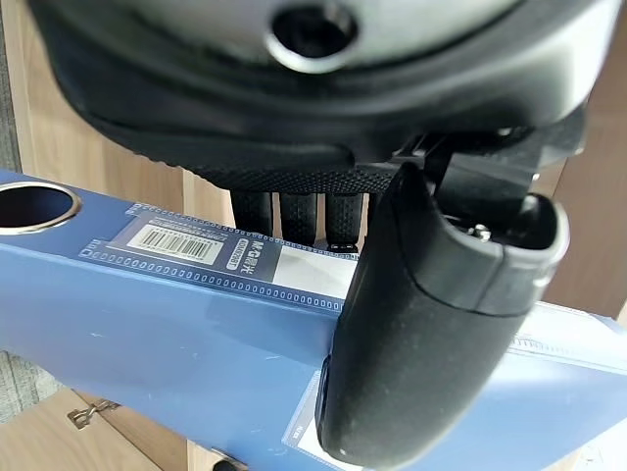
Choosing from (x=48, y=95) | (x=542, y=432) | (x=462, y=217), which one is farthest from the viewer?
(x=48, y=95)

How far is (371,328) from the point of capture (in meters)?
0.068

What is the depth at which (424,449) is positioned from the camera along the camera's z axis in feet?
0.286

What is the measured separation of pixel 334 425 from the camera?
0.087 m

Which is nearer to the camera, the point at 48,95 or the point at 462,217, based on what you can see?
the point at 462,217

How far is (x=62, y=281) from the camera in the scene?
100mm

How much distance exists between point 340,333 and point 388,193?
4.1cm

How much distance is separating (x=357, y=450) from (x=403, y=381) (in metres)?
0.033

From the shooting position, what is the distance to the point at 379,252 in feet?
0.207

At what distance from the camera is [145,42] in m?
0.042

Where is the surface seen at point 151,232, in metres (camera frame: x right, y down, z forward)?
(-0.063, -0.006, 0.107)

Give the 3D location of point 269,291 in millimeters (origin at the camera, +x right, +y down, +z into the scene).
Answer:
(-19, 14, 97)

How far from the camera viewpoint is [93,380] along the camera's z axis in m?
0.140

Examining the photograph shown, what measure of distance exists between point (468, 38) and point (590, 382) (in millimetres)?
132

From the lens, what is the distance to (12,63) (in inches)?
17.42

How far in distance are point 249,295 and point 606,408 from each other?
0.149 metres

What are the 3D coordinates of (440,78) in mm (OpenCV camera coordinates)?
(17, -25, 44)

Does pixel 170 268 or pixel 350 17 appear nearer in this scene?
pixel 350 17

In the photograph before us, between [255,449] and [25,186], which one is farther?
[255,449]

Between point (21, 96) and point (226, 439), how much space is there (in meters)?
0.632

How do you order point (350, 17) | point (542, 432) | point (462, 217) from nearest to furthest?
point (350, 17)
point (462, 217)
point (542, 432)

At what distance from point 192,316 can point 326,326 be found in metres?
0.047

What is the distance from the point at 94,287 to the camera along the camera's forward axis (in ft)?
0.330
